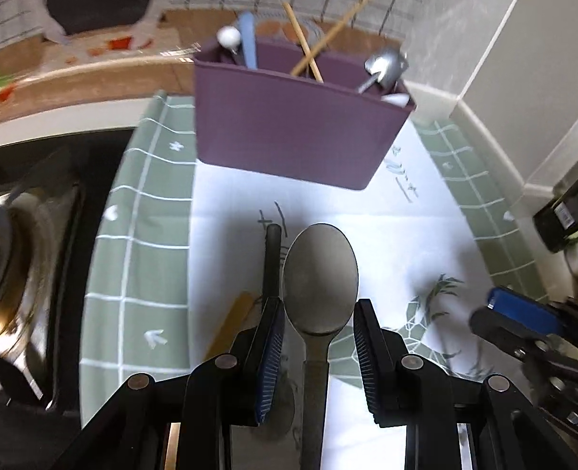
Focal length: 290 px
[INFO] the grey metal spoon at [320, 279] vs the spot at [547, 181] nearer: the grey metal spoon at [320, 279]
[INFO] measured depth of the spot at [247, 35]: 8.7 inches
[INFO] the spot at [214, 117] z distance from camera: 8.9 inches
